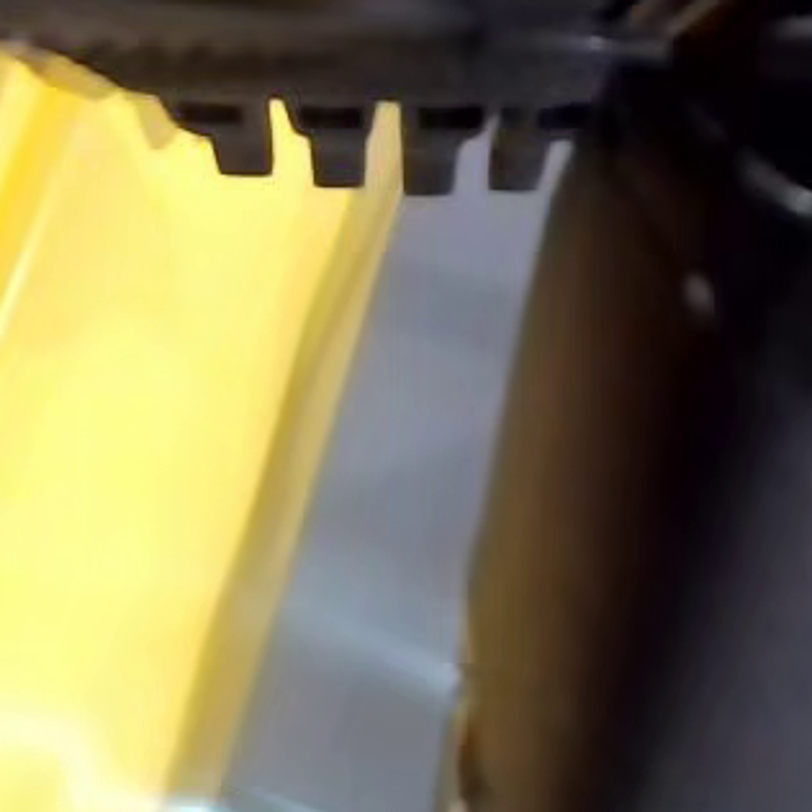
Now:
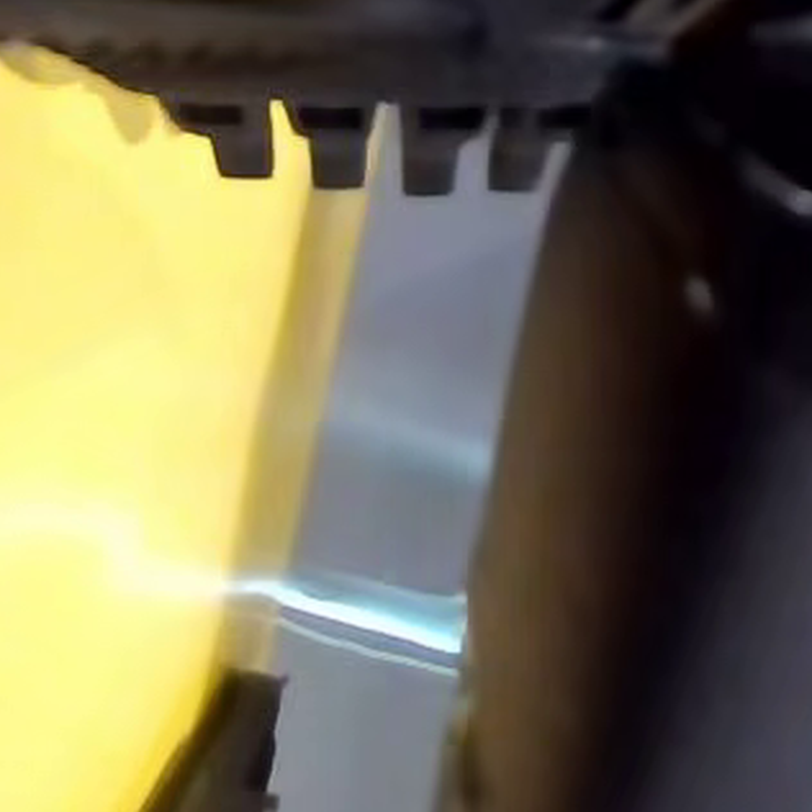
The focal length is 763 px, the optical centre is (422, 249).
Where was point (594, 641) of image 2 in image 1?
on the gripper
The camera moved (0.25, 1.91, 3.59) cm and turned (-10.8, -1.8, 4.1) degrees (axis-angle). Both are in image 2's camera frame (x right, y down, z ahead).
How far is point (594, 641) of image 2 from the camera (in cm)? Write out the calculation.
In image 1: it moves with the camera, so can't triangulate
Depth ≈ 6.2 cm
